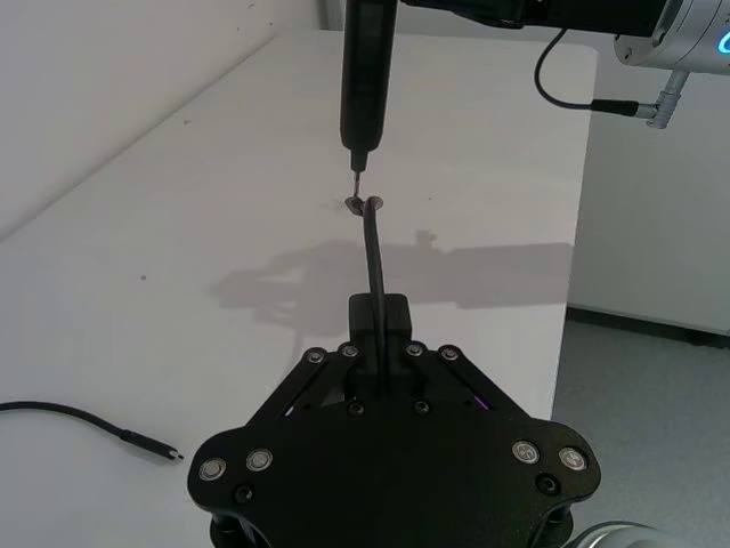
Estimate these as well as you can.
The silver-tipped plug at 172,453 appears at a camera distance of 10 inches.
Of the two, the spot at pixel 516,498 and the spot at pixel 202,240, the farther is the spot at pixel 202,240.
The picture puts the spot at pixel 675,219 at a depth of 37 inches.
